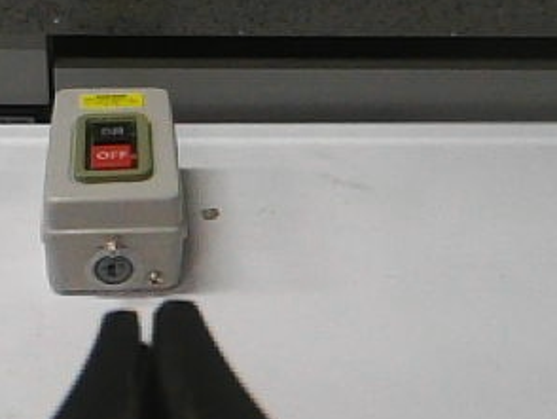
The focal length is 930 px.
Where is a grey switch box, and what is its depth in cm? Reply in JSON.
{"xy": [112, 192], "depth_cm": 37.8}
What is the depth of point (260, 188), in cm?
47.4
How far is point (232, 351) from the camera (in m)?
0.369
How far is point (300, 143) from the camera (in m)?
0.515
